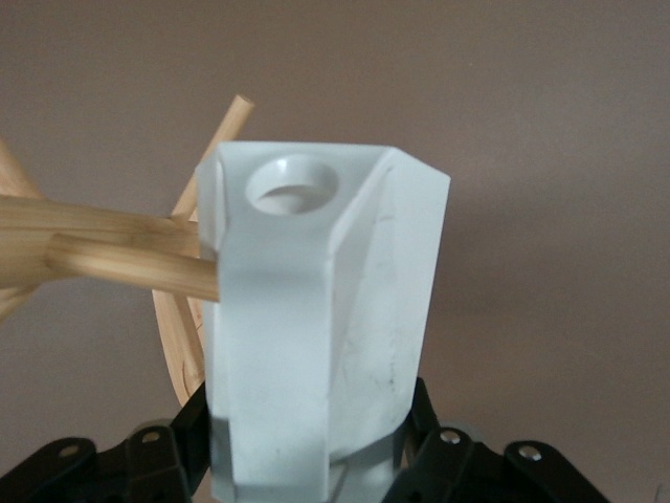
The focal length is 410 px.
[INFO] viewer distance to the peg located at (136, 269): 9.6 cm
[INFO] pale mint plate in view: no
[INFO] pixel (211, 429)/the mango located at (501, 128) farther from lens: mango not visible
